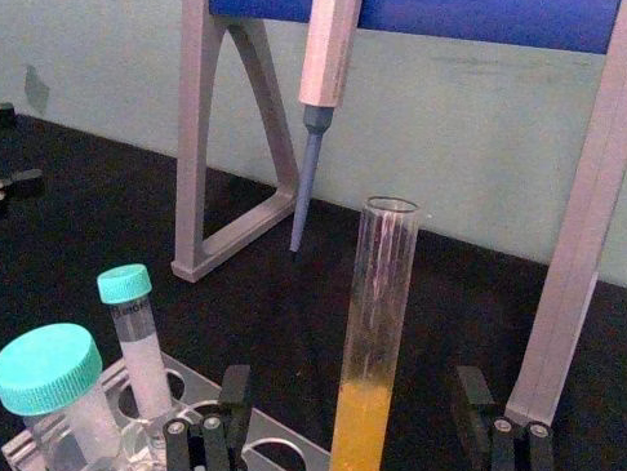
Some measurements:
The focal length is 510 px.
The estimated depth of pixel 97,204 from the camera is 0.55 metres.
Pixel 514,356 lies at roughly 0.34 metres from the camera.
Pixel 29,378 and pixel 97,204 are 0.40 metres apart.
